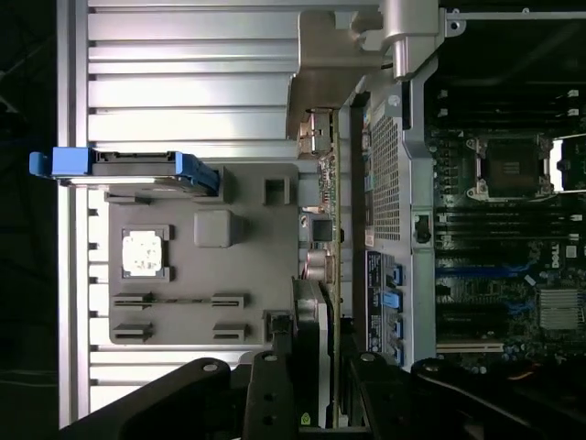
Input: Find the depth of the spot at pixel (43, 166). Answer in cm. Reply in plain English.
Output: Along the camera's viewing axis, the spot at pixel (43, 166) is 26.3 cm out.
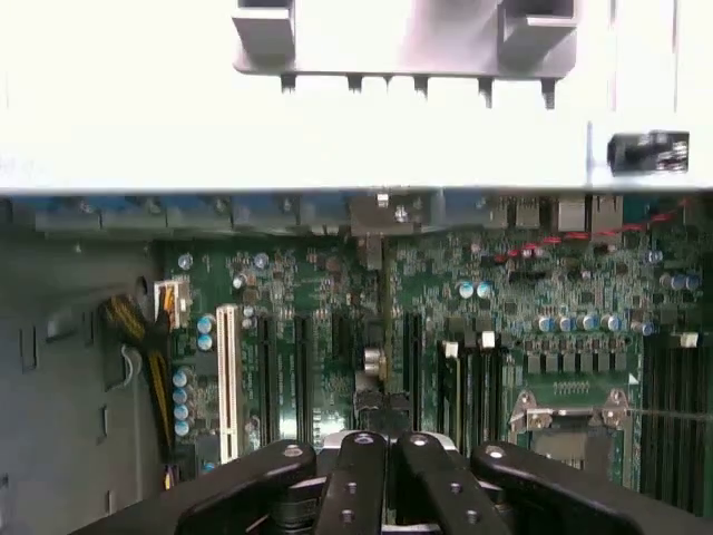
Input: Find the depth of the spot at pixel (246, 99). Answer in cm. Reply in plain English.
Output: Along the camera's viewing axis, the spot at pixel (246, 99) is 26.0 cm out.
